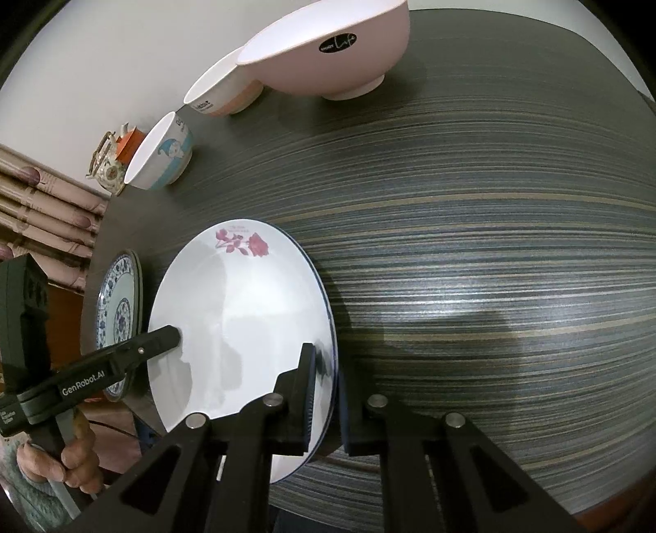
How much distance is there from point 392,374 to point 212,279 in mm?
137

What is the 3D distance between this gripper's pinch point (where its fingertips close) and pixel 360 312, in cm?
2.7

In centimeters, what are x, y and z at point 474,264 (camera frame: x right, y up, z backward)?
(7.5, 0.9, -11.0)

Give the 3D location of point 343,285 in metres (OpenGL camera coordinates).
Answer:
(0.011, -0.002, -0.137)

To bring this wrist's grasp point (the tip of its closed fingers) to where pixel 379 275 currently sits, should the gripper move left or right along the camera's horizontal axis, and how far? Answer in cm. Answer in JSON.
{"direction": "right", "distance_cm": 2.8}

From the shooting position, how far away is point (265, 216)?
6.93 inches

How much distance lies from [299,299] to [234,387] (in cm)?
7.8

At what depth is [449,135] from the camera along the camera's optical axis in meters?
0.129

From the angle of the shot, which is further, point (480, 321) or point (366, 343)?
point (366, 343)

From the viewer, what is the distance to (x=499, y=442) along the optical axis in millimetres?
82

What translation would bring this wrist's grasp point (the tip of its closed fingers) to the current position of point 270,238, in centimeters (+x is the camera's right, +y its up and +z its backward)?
(-3.2, 6.2, -1.4)

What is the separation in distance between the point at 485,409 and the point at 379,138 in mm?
175

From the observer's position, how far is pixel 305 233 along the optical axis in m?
0.156

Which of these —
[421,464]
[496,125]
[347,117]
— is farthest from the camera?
[347,117]

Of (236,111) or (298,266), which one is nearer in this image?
(298,266)

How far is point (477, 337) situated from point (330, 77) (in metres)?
0.178

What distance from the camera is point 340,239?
145 millimetres

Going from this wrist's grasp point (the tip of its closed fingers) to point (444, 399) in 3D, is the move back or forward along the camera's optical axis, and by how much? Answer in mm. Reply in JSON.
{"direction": "back", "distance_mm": 28}

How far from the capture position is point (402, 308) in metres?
0.121

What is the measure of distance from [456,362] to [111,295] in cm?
40.3

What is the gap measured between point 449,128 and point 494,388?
158 mm

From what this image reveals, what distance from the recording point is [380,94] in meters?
0.162

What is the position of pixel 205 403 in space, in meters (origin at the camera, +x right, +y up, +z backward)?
(-0.087, -0.089, -0.155)

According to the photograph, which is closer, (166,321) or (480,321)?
(480,321)

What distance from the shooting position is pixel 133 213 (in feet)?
1.084

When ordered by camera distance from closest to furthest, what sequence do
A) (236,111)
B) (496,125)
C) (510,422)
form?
(510,422) → (496,125) → (236,111)

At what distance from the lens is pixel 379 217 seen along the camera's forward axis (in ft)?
0.452
